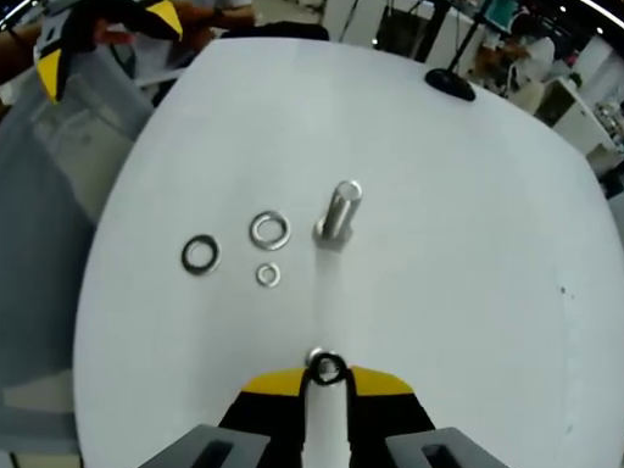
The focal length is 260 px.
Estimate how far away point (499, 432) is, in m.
0.170
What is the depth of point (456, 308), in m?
0.212
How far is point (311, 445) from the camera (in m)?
0.157
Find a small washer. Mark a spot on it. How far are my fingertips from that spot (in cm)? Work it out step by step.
Where the fingertips would meet: pixel (326, 373), depth: about 12.5 cm
Small washer: pixel (265, 244), depth: about 21.0 cm
Ahead = object depth - fingertip depth = 21.0 - 12.5 = 8.5 cm
Right of the fingertips: about -4.9 cm
Down from the fingertips: about -7.1 cm
Distance = sqrt(ahead^2 + right^2 + down^2) = sqrt(8.5^2 + (-4.9)^2 + (-7.1)^2) = 12.1 cm
